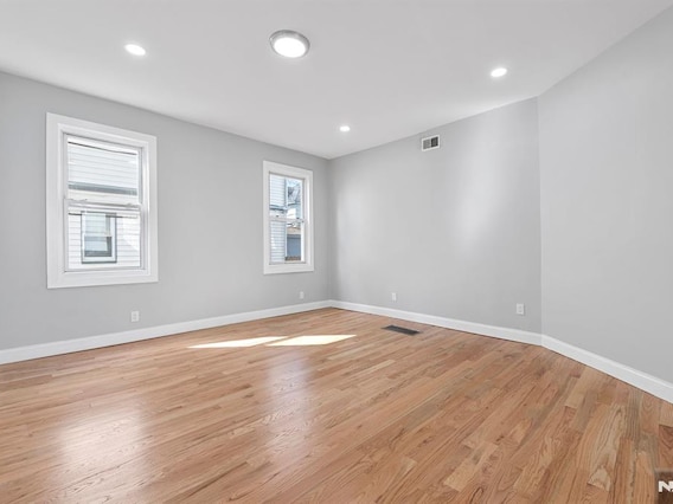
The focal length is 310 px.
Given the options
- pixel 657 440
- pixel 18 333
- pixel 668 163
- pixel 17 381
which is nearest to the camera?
pixel 657 440

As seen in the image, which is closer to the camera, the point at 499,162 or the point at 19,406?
the point at 19,406

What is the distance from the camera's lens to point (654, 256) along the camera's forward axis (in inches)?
87.0

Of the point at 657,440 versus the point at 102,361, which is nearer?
the point at 657,440

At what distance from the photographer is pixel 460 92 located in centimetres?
333

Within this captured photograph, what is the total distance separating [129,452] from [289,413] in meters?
0.87

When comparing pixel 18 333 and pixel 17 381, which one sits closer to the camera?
pixel 17 381

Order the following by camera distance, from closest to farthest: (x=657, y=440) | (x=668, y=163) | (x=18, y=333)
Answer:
(x=657, y=440) → (x=668, y=163) → (x=18, y=333)

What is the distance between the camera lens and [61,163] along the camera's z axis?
11.2 feet

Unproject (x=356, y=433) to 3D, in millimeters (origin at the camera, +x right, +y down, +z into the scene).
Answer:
(119, 1056, 1818)

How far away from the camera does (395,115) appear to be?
13.0 feet

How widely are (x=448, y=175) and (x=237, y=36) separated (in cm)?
293

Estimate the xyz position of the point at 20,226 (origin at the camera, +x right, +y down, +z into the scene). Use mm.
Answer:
(-3053, -247, 3198)

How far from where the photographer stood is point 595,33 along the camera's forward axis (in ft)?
7.77

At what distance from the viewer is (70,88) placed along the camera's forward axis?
11.2 ft

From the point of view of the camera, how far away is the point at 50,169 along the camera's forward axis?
3.35 m

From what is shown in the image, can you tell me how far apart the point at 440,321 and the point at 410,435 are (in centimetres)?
272

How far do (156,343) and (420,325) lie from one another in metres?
3.31

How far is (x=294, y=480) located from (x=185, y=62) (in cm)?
330

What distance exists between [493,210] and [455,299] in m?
1.26

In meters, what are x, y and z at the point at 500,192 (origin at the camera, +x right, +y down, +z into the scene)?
(1.97, -0.71, 3.66)

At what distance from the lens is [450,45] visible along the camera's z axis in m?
2.55

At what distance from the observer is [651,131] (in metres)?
2.23
